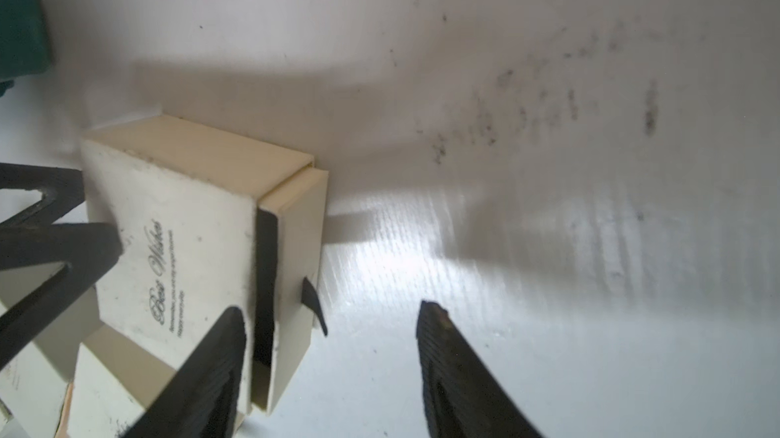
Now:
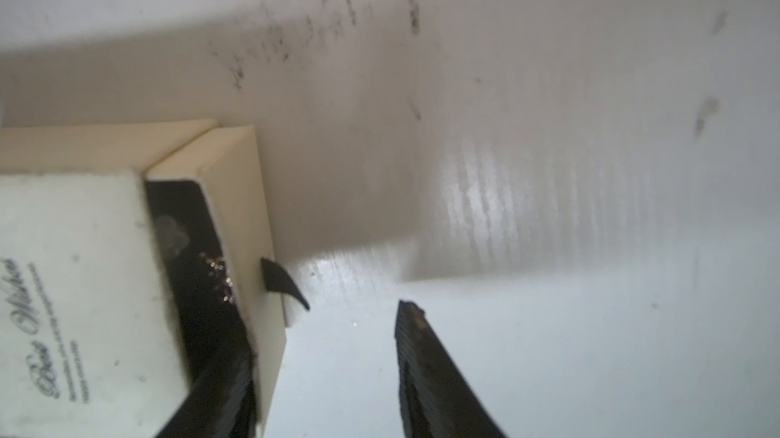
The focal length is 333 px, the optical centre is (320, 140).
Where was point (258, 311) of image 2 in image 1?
moved
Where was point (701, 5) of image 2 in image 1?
out of view
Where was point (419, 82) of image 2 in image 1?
[645, 183]
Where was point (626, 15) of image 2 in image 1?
out of view
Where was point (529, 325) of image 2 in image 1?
out of view
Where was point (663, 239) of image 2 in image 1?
out of view
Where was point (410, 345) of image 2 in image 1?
on the gripper
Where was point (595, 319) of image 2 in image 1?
out of view
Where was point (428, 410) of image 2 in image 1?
on the gripper
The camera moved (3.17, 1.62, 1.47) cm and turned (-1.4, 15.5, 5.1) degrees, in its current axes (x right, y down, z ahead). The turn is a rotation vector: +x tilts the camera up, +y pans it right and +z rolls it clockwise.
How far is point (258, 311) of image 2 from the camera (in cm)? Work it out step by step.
Match in image 1: it moved, so can't triangulate
Estimated depth ≈ 9.1 cm
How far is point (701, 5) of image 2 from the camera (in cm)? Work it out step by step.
Match in image 1: out of view, so can't triangulate
Estimated depth ≈ 7.9 cm
